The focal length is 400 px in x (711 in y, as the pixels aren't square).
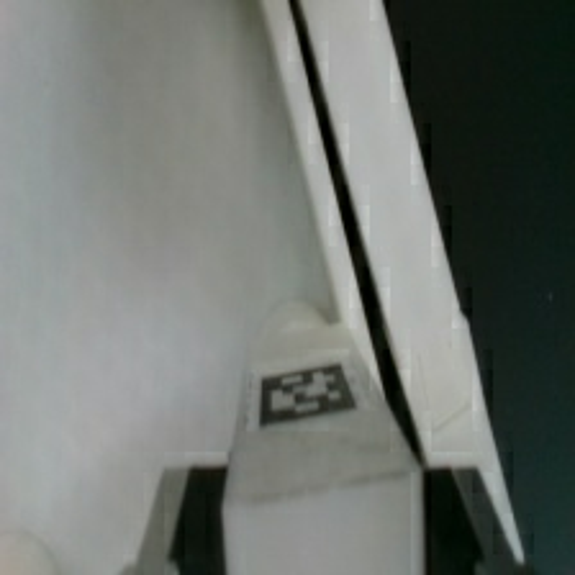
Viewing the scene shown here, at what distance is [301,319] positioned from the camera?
0.146m

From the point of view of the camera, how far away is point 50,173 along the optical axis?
0.489 ft

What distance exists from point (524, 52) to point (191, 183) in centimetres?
11.9

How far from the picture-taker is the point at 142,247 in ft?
0.493

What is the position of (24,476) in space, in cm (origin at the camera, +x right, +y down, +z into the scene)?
(-10.7, 4.4, 16.3)

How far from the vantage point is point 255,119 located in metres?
0.143

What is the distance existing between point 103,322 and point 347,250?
0.309 feet

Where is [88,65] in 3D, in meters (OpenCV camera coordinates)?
(-0.072, -0.043, 0.144)

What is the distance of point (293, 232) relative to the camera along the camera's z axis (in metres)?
0.146

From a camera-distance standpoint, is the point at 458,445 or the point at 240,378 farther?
the point at 240,378

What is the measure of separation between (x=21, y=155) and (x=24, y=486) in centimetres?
7.5

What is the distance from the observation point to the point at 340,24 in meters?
0.115

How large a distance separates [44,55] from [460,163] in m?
0.149

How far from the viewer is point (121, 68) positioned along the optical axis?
144 millimetres

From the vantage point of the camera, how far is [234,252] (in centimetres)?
14.9

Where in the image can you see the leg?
(314, 411)

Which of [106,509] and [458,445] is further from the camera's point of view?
[106,509]
